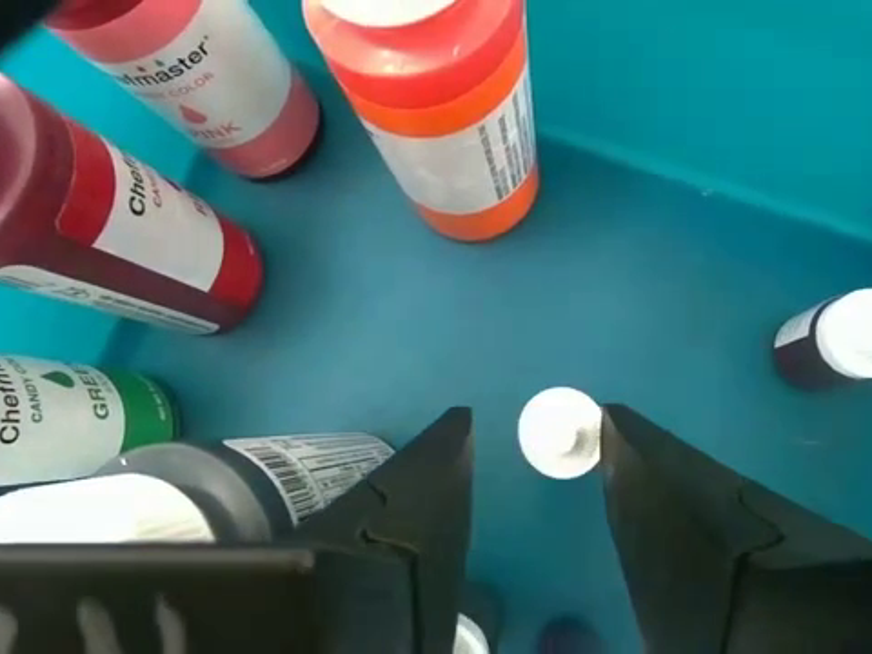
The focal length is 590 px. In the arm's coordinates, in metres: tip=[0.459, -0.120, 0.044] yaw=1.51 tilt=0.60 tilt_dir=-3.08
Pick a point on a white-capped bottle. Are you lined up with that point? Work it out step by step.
White-capped bottle: at (558, 436)
Where the gripper would land if it went straight down: (542, 437)
Offset right in the image ≈ 0.003 m
Offset up in the image ≈ 0.000 m
Image right, in the arm's axes = (cos(yaw), sin(yaw)) = (cos(1.51), sin(1.51)) = (0.061, 0.998)
Image up, in the arm's axes = (-sin(yaw), cos(yaw)) = (-0.998, 0.061)
Move = offset right × image right + offset up × image up = 0.003 × (0.061, 0.998) + 0.000 × (-0.998, 0.061) = (0.000, 0.003) m
Target = tip + move = (0.459, -0.120) + (0.000, 0.003) = (0.459, -0.117) m
Distance to move = √(0.000² + 0.003²) = 0.003 m
Lined up (within 0.02 m)? 0.003 < 0.02, so yes
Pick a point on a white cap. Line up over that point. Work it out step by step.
White cap: at (856, 340)
Where the gripper would land if it went straight down: (542, 437)
Offset right in the image ≈ 0.063 m
Offset up in the image ≈ 0.019 m
Image right, in the arm's axes = (cos(yaw), sin(yaw)) = (cos(1.51), sin(1.51)) = (0.061, 0.998)
Image up, in the arm's axes = (-sin(yaw), cos(yaw)) = (-0.998, 0.061)
Move = offset right × image right + offset up × image up = 0.063 × (0.061, 0.998) + 0.019 × (-0.998, 0.061) = (-0.015, 0.064) m
Target = tip + move = (0.459, -0.120) + (-0.015, 0.064) = (0.444, -0.056) m
Distance to move = √((-0.015)² + 0.064²) = 0.066 m
Already lined up (within 0.02 m)? 0.066 ≥ 0.02, so no
